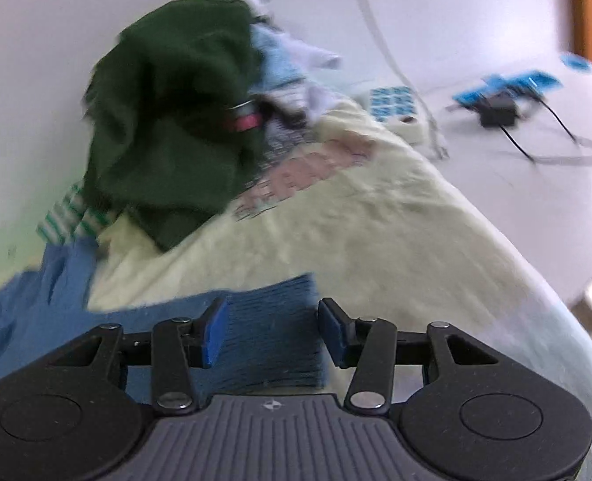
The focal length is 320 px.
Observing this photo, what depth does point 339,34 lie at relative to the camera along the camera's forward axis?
0.485 m

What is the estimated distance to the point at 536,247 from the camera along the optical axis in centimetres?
28.6

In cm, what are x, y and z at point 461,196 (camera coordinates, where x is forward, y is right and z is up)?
(19.9, 11.2, 2.8)

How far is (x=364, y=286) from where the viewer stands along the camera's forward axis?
0.563 feet

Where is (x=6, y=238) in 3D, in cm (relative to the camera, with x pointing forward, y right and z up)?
(42.7, -52.7, -0.4)

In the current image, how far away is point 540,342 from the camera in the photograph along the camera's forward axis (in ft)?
0.372

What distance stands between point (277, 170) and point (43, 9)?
48.9cm

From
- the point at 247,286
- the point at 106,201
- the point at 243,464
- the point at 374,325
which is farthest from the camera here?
the point at 106,201

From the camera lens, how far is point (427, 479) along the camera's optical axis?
0.039 metres

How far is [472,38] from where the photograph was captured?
0.538 m

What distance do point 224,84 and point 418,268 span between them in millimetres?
204

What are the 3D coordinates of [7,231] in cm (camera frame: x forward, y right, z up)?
(44.7, -55.1, 0.8)

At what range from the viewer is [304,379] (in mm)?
129

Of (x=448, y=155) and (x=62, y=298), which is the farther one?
(x=448, y=155)

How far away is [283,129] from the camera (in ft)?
0.900

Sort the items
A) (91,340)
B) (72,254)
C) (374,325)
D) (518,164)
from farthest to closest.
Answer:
(518,164) > (72,254) > (374,325) > (91,340)

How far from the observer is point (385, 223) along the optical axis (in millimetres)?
199

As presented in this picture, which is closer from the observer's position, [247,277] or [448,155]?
[247,277]

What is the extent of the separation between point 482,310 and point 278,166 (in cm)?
20.4

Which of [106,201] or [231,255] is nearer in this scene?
[231,255]

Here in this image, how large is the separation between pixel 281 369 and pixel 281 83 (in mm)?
273

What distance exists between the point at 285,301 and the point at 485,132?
1.531 feet

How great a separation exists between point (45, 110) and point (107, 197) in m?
0.319
